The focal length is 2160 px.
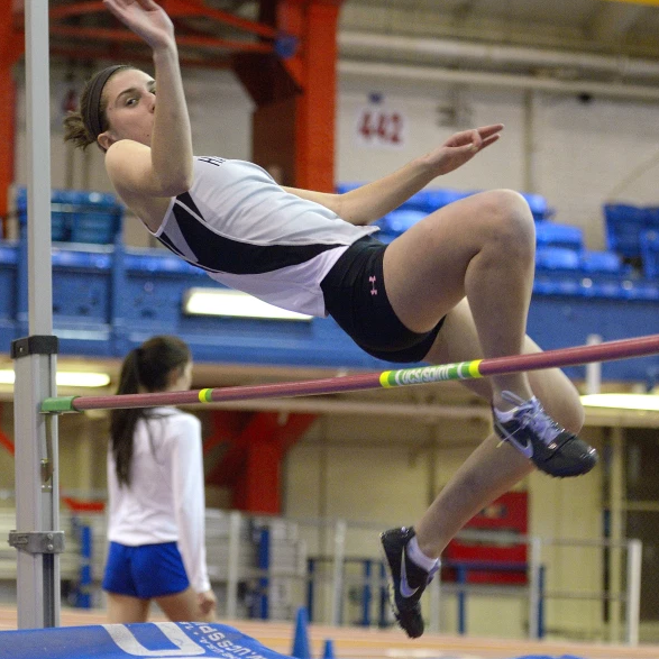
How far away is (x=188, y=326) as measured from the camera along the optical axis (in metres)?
16.6

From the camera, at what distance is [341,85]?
23278mm

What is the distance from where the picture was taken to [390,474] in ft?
74.9

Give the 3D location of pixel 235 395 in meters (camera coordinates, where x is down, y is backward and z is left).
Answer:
(0.13, -4.38, 0.19)

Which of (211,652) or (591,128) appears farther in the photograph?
(591,128)

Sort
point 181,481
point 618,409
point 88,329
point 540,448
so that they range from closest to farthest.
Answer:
1. point 540,448
2. point 181,481
3. point 88,329
4. point 618,409

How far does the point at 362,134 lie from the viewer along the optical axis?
76.0 feet

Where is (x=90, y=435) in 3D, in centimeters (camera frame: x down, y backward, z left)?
(104, -2117, 235)

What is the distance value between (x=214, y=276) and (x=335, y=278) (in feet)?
1.82

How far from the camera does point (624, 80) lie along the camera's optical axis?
24880 millimetres

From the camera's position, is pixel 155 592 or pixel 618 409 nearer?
pixel 155 592

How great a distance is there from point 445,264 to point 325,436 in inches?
743

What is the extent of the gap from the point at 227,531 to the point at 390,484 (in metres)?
4.92

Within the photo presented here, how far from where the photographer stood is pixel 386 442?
22.9m

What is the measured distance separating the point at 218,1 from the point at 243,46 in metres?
2.66

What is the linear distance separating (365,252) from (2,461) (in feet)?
55.9

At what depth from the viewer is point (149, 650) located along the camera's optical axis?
4684 mm

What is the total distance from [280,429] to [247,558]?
324cm

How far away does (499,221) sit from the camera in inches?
148

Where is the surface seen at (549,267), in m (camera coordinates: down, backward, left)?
(-0.54, -18.97, -1.93)

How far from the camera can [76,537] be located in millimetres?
17534

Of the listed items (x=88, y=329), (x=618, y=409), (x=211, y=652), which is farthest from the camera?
(x=618, y=409)

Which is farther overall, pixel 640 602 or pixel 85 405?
pixel 640 602
